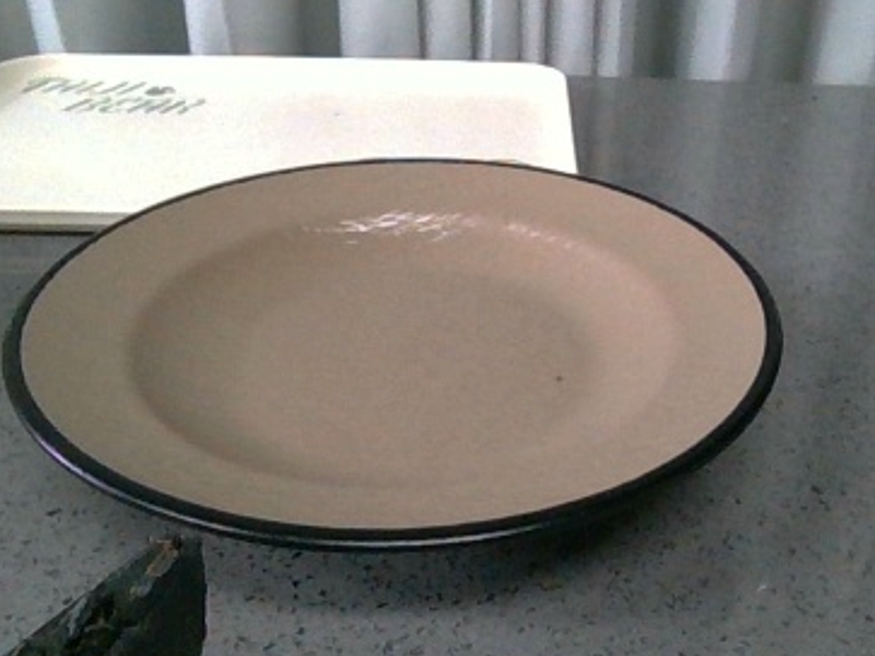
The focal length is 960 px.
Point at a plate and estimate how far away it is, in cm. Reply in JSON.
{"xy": [367, 350], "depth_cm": 32.1}
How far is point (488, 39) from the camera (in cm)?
68.2
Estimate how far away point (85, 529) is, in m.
0.270
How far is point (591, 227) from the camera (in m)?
0.352
